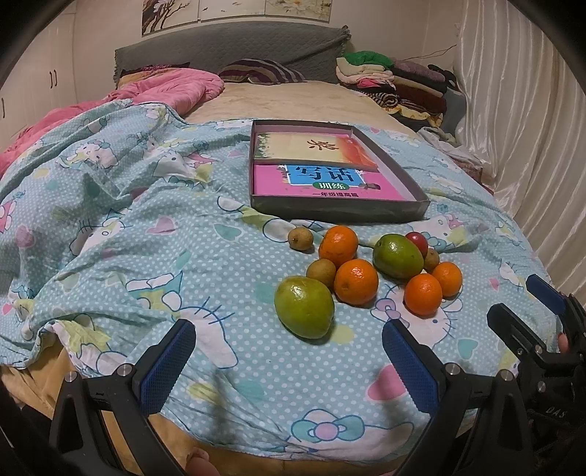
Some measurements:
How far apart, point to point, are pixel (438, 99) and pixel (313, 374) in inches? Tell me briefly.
Around 82 inches.
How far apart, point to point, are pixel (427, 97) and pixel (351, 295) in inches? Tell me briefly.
Around 77 inches.
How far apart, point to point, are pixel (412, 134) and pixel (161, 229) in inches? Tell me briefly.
Around 31 inches.
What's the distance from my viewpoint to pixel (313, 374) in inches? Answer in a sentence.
Its depth is about 6 inches.
